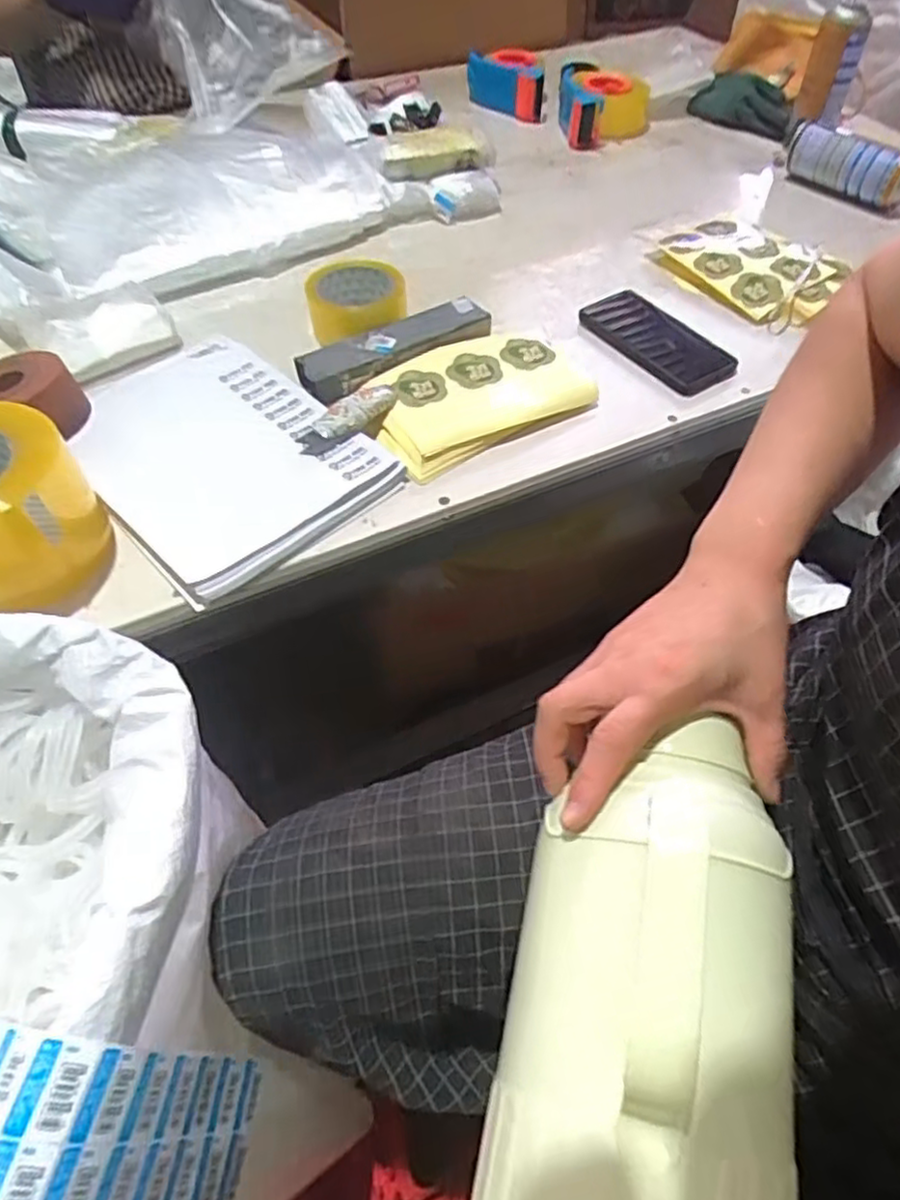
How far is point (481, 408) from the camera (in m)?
0.660
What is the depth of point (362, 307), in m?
0.723
